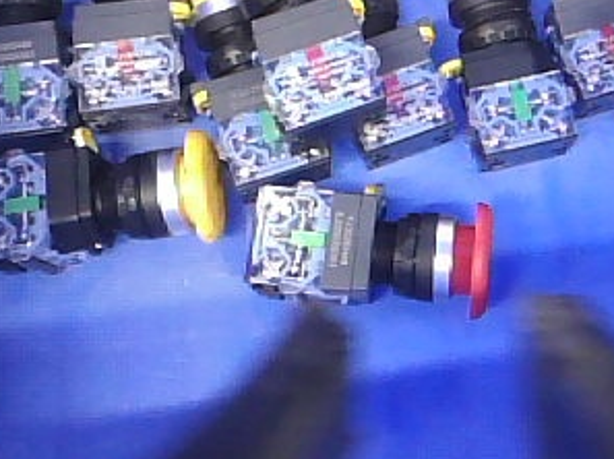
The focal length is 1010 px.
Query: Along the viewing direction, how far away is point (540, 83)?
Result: 33.1 cm
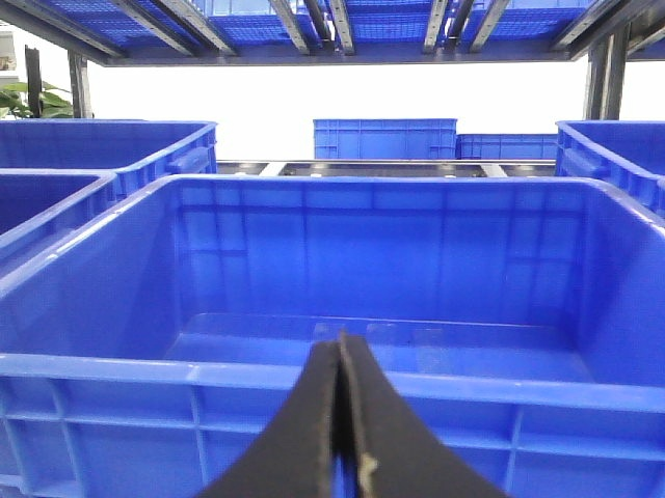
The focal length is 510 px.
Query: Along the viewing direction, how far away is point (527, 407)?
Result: 21.1 cm
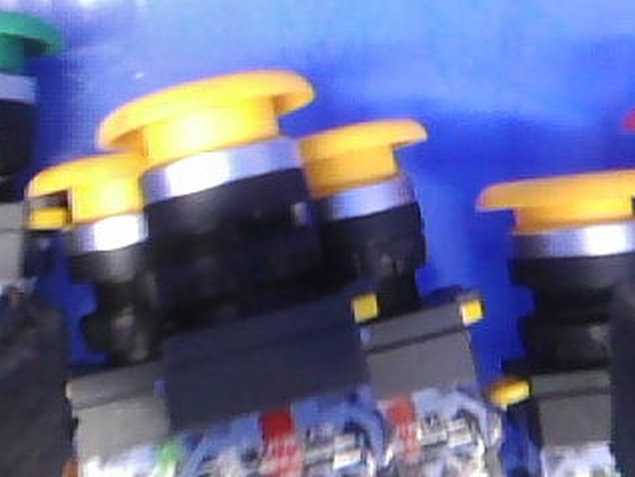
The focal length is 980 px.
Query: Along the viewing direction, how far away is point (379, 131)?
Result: 18.7 cm
